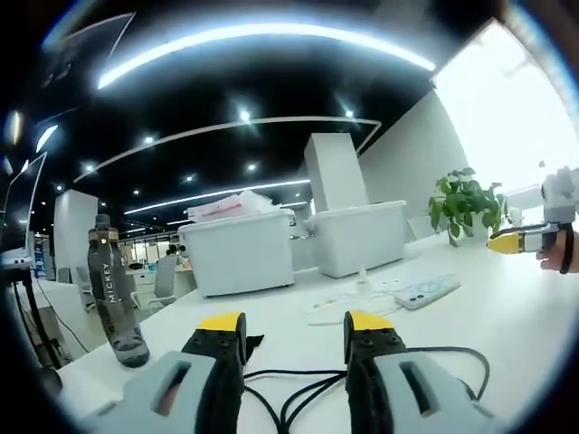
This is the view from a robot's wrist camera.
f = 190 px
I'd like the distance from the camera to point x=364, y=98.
That's 242.7 centimeters.
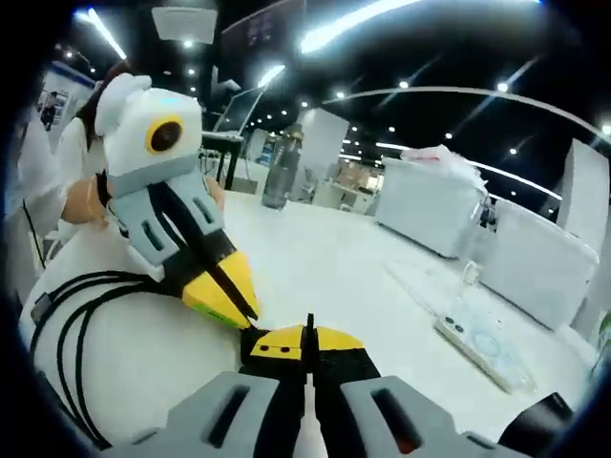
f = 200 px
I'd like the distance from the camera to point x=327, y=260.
That's 30.7 centimeters.
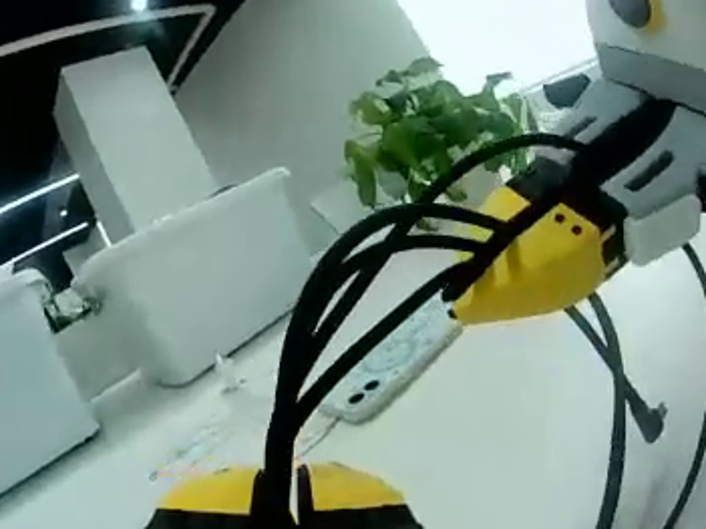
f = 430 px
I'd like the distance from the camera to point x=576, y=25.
That's 175.4 centimeters.
